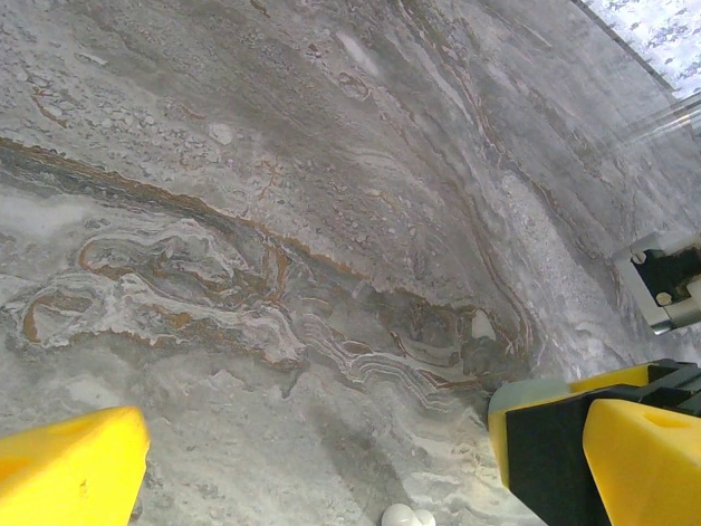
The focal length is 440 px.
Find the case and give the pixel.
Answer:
[517, 399]

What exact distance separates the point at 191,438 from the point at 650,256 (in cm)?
19.8

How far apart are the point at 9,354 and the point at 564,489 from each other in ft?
0.675

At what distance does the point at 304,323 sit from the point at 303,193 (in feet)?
0.205

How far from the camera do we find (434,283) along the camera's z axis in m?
0.248

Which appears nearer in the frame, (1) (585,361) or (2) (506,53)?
(1) (585,361)

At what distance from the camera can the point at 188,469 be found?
0.151 m

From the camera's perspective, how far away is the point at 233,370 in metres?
0.170

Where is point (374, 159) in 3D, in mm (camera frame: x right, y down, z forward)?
(13, -58, 247)

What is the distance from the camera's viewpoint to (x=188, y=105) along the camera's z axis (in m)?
0.189

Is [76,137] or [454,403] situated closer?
[76,137]

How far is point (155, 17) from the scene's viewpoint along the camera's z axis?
0.191 metres

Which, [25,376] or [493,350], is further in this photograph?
[493,350]

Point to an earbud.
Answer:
(405, 517)

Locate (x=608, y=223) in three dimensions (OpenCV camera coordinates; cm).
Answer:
(24.4, -3.7, 40.7)

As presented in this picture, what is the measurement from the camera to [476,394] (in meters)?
0.244

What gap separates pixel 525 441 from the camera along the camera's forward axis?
190 millimetres

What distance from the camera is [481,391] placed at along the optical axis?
0.809 feet

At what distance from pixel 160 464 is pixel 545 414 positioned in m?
0.150
